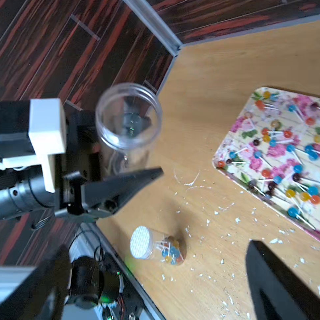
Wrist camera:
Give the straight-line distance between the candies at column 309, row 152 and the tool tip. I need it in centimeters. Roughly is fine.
approx 41 centimeters
